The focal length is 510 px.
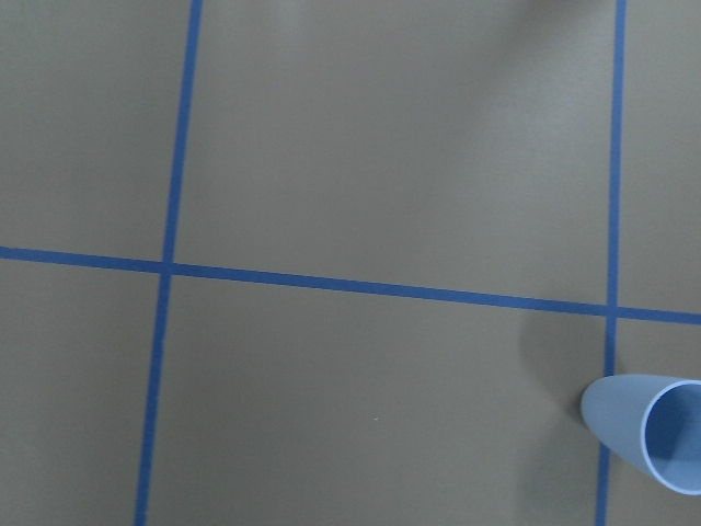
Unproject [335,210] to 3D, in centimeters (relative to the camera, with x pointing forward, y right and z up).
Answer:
(45.4, -1.4, 4.9)

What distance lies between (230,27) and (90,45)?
12.4 centimetres

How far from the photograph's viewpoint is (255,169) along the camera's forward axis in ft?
1.484

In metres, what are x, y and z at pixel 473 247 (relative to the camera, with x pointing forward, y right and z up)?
(0.460, 0.111, 0.017)

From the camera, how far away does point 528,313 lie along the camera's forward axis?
1.507 ft

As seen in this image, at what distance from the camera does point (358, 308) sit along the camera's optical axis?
0.450 m

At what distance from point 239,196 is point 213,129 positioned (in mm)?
64

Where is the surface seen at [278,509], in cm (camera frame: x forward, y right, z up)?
(43.5, -6.2, -20.8)

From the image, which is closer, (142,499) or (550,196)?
(142,499)

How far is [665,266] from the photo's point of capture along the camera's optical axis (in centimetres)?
47.0

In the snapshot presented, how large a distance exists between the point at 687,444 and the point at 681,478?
0.120 feet

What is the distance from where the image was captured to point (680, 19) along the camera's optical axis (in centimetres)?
48.7

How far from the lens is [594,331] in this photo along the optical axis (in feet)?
1.515

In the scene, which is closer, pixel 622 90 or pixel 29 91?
pixel 29 91

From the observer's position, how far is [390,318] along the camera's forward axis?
45.2 centimetres

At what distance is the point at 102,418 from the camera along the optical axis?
431 mm

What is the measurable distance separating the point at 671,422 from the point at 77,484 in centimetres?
49.7

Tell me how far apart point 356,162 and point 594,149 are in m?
0.222

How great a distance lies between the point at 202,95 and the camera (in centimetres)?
45.4

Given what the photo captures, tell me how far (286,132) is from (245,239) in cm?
10.3
